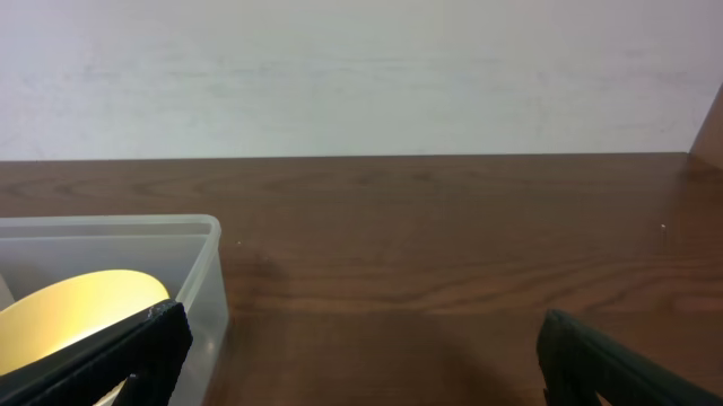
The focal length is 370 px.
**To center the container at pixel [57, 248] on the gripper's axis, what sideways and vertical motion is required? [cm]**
23.6 cm left, then 8.0 cm down

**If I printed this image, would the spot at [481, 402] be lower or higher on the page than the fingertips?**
lower

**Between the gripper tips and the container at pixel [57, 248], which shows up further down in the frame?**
the gripper tips

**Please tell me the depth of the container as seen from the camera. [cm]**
around 28.2 cm

